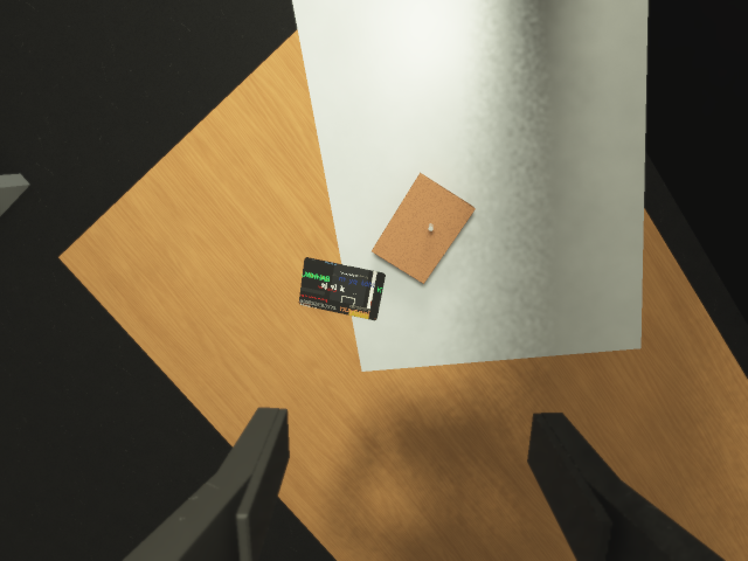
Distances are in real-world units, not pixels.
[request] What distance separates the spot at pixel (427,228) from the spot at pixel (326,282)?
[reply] Approximately 0.121 m.
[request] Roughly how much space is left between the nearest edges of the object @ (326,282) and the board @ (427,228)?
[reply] Approximately 0.018 m.
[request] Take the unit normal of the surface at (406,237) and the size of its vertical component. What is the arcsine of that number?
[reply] Approximately 90 deg.
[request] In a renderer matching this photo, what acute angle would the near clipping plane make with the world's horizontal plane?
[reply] Approximately 19 deg.
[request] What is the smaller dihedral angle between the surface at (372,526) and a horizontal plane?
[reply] Approximately 0 deg.
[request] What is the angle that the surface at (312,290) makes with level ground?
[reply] Approximately 0 deg.
